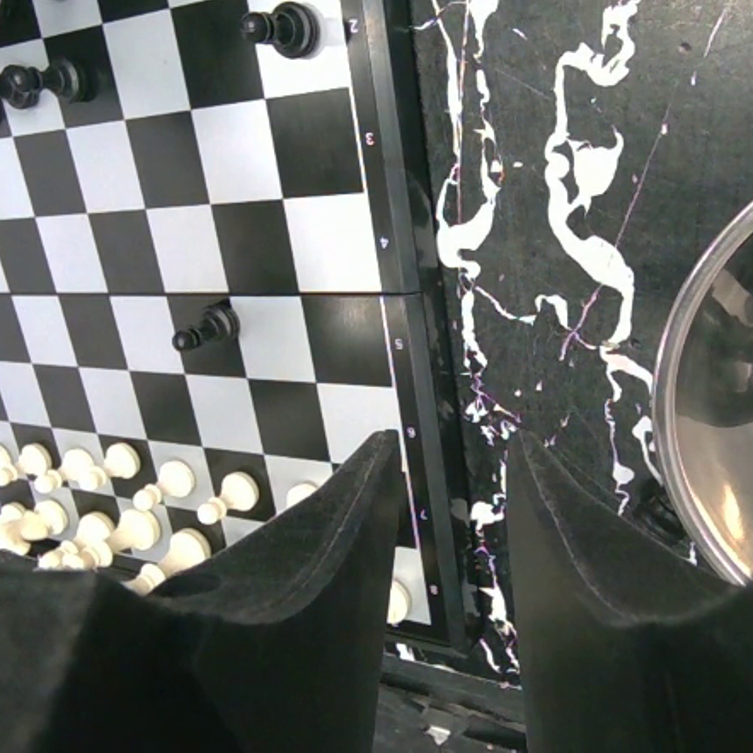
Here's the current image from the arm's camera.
> Is the chessboard at (149,200)'s pixel x-coordinate greater than half the image width?
no
> If you stood behind the camera looking the way it points, which hand would be on the side of the chessboard at (149,200): right or left?
left
